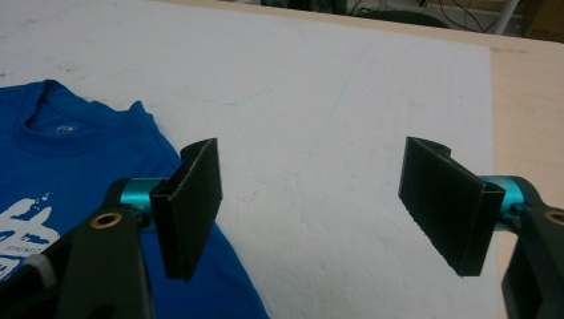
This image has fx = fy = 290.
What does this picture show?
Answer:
A blue T-shirt with a white print lies on a white-covered table, with the black fingers of a gripper in front.
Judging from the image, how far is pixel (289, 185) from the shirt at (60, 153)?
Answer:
18.0 centimetres
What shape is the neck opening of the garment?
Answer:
Rounded, like a crew neck.
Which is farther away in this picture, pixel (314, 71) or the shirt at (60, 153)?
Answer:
pixel (314, 71)
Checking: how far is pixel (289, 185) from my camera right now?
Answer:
19.8 centimetres
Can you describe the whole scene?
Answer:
A white sheet covers most of a light wooden table, and a blue shirt with white printing lies on the left side of it. Two black gripper fingers with teal parts are held open in the foreground. Some dark cables and other items are partly visible beyond the far edge of the table.
